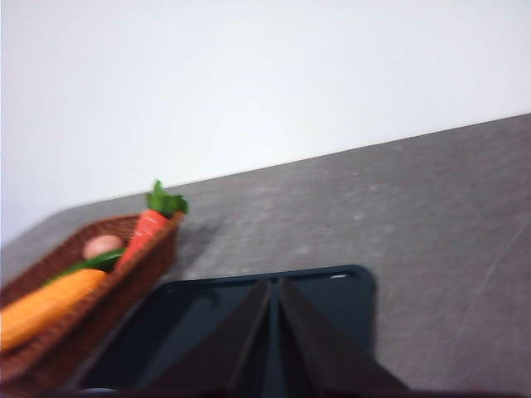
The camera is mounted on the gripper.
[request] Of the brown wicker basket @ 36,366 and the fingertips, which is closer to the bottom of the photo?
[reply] The brown wicker basket @ 36,366.
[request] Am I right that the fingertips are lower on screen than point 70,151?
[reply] Yes.
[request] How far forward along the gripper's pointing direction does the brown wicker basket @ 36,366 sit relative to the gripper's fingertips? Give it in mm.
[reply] 150 mm.
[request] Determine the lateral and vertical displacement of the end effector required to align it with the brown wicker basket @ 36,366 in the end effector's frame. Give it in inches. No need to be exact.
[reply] Left by 8 in and down by 7 in.
